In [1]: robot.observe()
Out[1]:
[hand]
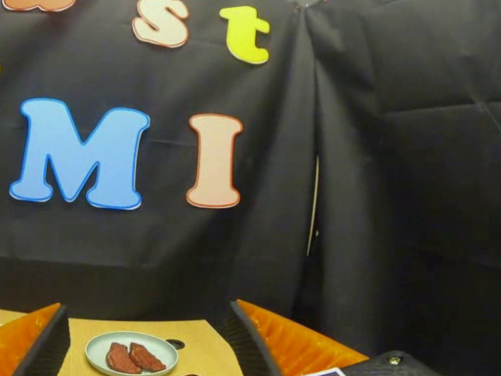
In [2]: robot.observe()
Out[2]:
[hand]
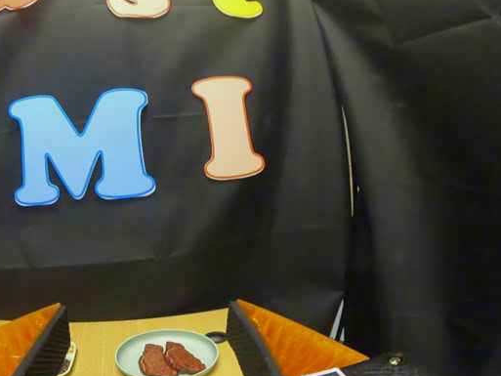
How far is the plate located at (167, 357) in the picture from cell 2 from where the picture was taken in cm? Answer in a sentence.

It's about 50.0 centimeters away.

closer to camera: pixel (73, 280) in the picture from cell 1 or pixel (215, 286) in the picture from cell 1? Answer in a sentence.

Pretty sure it's pixel (73, 280) in the picture from cell 1.

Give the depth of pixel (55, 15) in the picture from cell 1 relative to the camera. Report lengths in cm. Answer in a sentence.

Its depth is about 66.7 centimeters.

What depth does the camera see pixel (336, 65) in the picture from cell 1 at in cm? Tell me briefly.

Looks like 108.3 centimeters.

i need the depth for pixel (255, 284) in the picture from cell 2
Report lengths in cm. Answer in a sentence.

I'd say 84.1 centimeters.

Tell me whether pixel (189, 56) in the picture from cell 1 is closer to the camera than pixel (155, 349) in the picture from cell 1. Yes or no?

no

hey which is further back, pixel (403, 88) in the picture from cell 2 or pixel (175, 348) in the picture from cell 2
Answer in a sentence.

It's pixel (403, 88) in the picture from cell 2.

